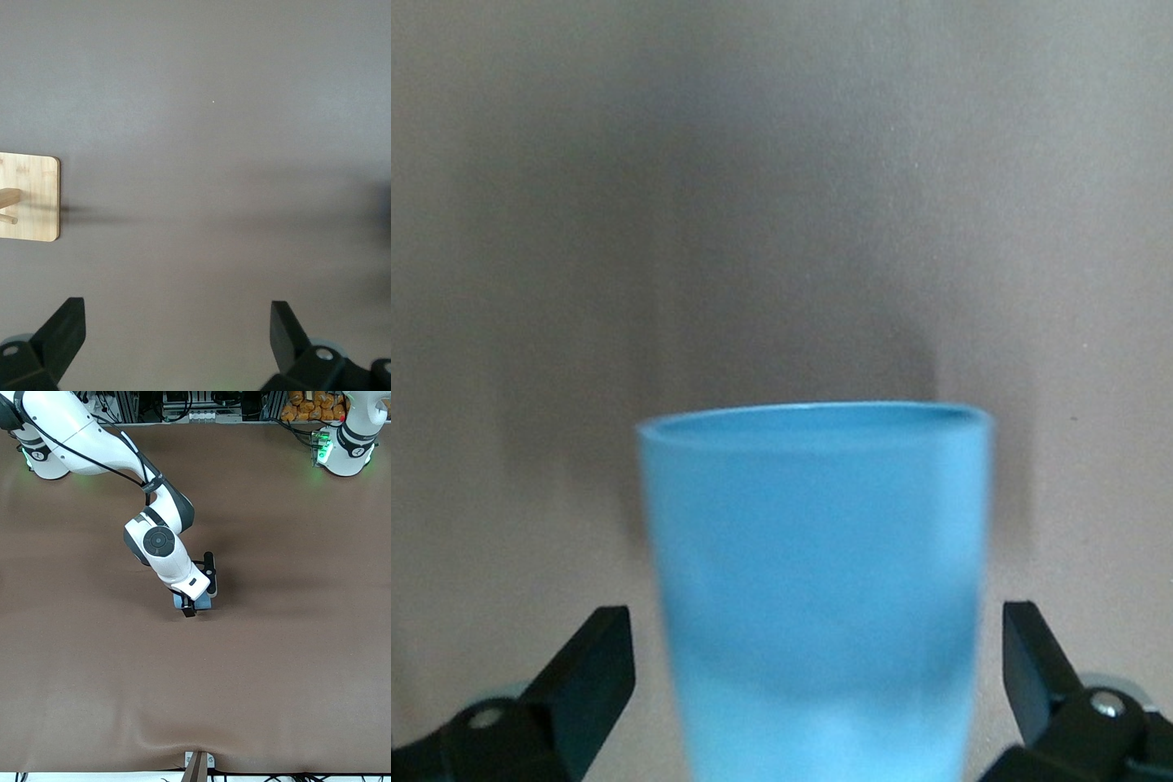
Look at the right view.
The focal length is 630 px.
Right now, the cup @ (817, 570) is 3.3 cm from the gripper tips.
